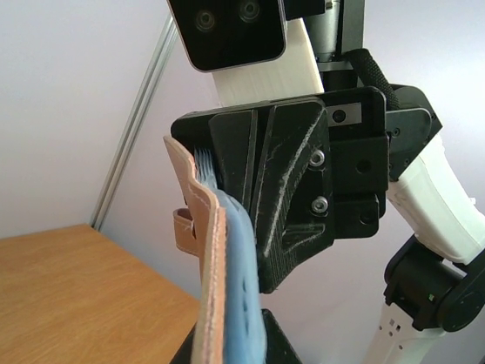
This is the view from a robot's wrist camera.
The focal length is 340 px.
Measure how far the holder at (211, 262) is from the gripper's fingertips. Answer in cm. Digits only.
3.0
